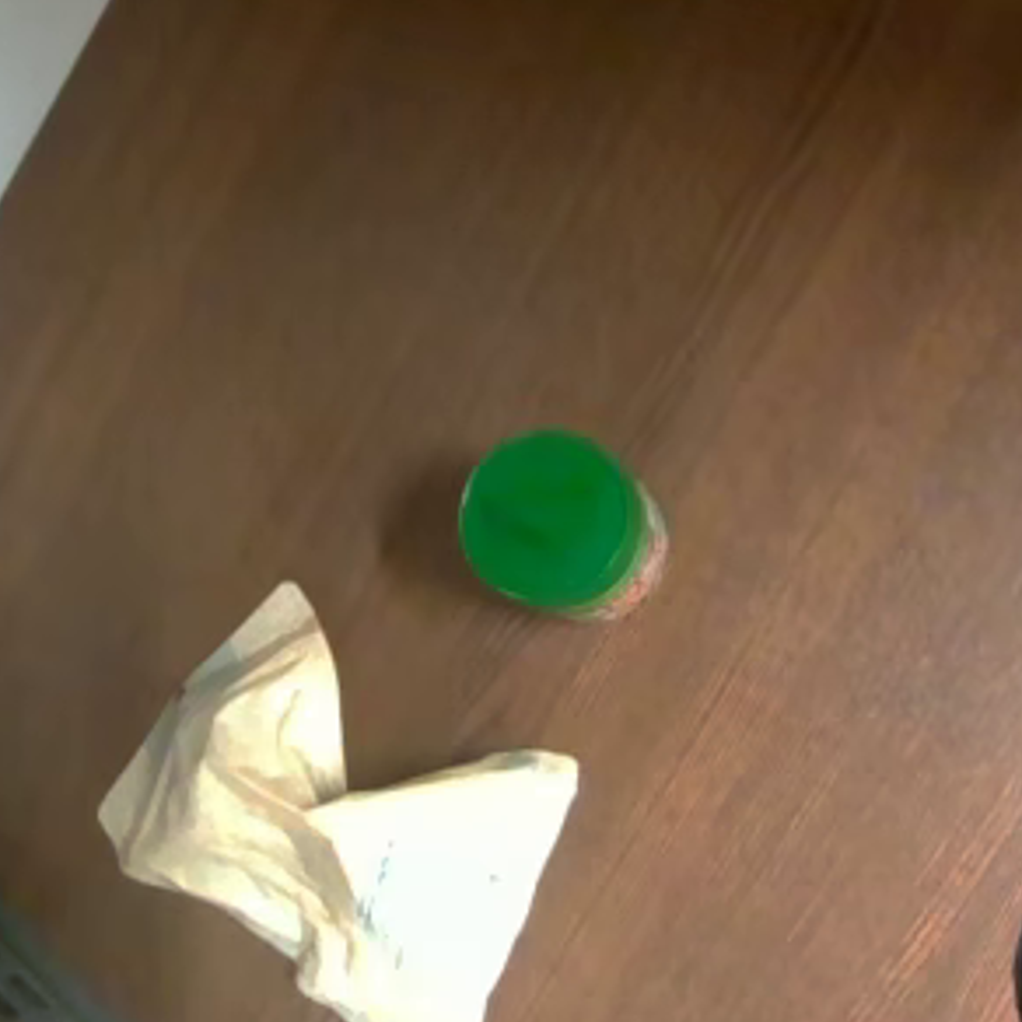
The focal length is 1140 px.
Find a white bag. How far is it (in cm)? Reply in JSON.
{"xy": [376, 880], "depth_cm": 45.4}
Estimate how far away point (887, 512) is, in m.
0.46
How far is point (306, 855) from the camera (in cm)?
47.0
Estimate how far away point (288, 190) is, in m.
0.60
